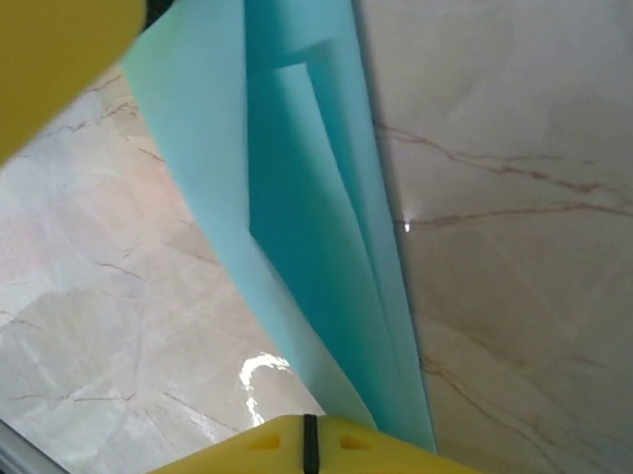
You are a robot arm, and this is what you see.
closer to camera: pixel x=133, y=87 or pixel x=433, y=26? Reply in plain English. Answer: Pixel x=433, y=26, it seems.
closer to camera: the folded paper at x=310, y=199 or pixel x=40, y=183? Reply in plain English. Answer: The folded paper at x=310, y=199, it seems.
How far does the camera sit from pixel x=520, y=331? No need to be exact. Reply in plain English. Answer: I'd estimate 0.07 metres.
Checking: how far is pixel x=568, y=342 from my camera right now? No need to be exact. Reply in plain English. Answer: Close to 0.06 metres.
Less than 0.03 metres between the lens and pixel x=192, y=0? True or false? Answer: false
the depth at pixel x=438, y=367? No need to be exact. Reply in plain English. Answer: Maybe 0.08 metres.
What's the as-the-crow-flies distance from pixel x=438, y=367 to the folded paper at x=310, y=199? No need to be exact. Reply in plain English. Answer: The distance is about 0.03 metres.
